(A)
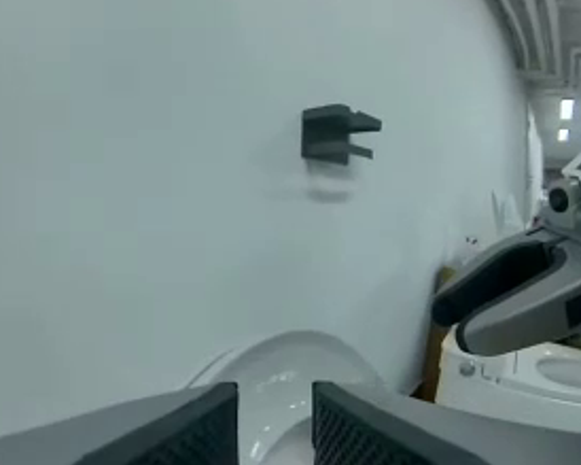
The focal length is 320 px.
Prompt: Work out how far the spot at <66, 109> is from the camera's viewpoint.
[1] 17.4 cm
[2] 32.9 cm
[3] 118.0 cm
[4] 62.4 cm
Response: [2]

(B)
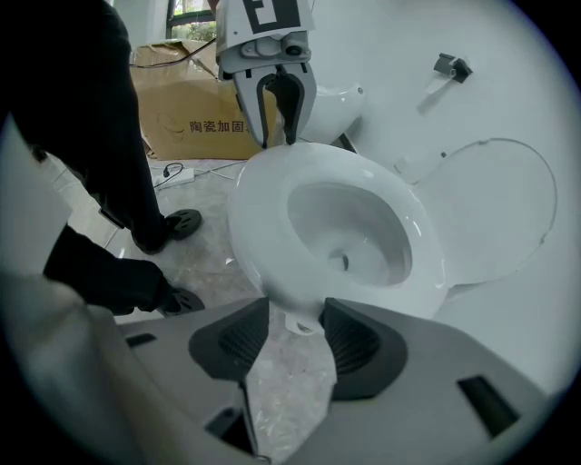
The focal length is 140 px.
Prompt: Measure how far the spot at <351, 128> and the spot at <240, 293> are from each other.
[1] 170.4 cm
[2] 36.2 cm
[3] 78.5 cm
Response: [1]

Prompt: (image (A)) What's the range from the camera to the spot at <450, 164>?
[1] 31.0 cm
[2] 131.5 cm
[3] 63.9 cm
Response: [2]

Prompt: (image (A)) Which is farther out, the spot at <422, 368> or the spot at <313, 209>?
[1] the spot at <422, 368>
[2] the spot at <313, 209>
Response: [1]

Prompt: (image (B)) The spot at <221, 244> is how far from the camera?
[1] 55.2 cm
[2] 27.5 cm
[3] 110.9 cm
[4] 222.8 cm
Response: [1]

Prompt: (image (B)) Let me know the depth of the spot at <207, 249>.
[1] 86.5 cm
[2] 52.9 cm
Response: [2]

